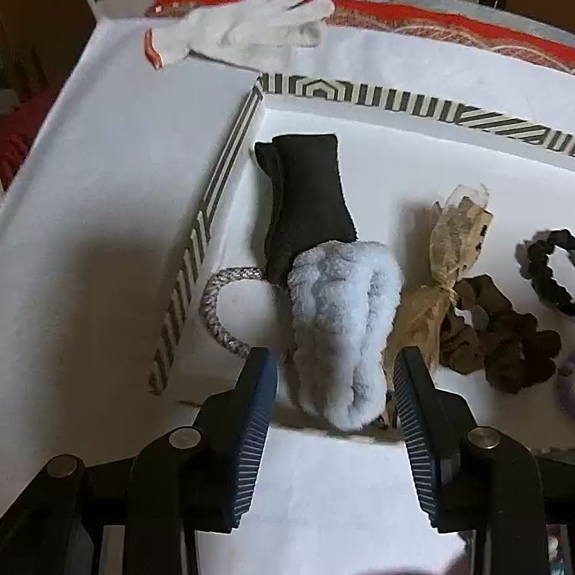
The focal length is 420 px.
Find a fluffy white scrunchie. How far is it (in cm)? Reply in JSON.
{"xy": [345, 287], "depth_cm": 17.6}
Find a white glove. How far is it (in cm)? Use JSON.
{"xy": [247, 31], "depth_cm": 35.5}
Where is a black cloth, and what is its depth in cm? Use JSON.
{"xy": [311, 213], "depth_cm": 22.2}
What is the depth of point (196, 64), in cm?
33.7
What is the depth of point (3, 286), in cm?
21.8
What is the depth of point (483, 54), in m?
0.389
